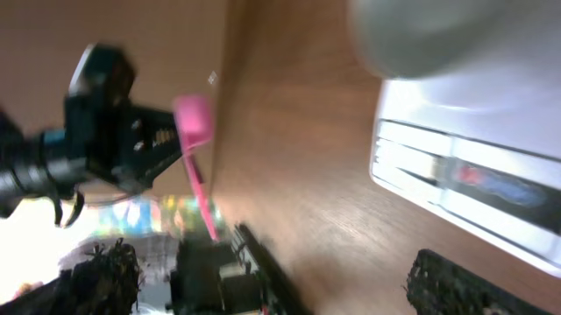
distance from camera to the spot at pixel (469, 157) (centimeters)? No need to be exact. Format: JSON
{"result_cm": 19}

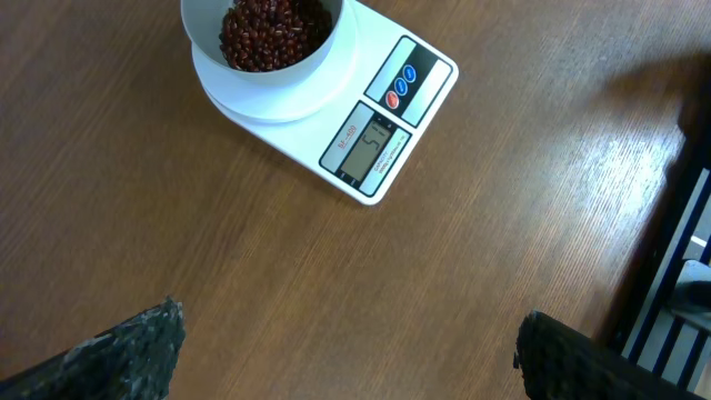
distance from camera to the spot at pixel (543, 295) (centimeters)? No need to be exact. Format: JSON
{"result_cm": 31}

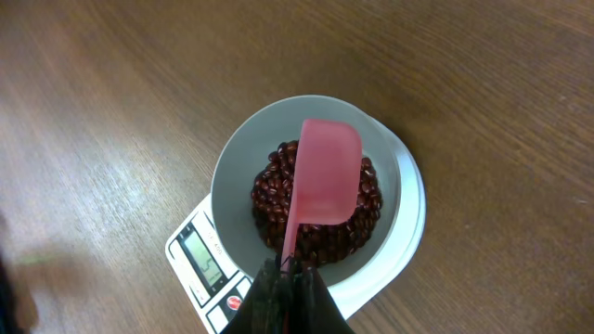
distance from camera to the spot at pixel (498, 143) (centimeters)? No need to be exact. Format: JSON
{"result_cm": 23}

